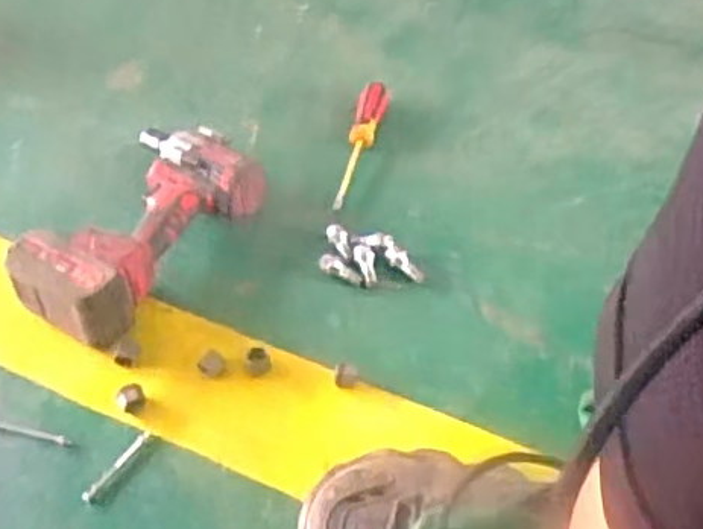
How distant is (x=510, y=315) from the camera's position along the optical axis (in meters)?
0.821

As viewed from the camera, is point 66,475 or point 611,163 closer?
point 66,475

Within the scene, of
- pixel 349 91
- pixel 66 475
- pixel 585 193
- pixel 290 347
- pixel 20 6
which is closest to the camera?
pixel 66 475

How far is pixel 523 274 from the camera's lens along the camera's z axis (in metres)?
0.859

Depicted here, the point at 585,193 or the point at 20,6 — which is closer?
the point at 585,193

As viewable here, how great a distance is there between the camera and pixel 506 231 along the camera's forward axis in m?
0.901

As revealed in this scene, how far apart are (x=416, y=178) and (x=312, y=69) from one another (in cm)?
20.0

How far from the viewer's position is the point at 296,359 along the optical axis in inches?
30.98

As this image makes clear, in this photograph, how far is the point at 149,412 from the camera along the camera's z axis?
2.501 feet

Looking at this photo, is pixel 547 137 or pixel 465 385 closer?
pixel 465 385

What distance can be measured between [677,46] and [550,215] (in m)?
0.410

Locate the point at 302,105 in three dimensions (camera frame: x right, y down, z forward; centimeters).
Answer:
(-5.9, -19.4, 102.7)

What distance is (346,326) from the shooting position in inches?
31.94

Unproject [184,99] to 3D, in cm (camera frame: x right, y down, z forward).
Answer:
(-20.6, -20.4, 105.0)

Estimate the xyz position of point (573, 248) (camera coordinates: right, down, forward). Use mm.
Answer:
(234, -17, 878)

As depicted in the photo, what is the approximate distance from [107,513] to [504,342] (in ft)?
1.233

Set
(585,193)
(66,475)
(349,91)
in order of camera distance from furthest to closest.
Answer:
(349,91) > (585,193) > (66,475)

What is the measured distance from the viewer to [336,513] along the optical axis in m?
0.639

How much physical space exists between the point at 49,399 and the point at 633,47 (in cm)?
85.9

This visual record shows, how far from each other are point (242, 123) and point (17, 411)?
1.398 feet

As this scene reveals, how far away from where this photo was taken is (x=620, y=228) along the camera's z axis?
0.876 meters

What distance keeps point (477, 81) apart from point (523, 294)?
13.42 inches

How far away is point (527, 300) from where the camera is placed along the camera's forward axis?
83.4 centimetres
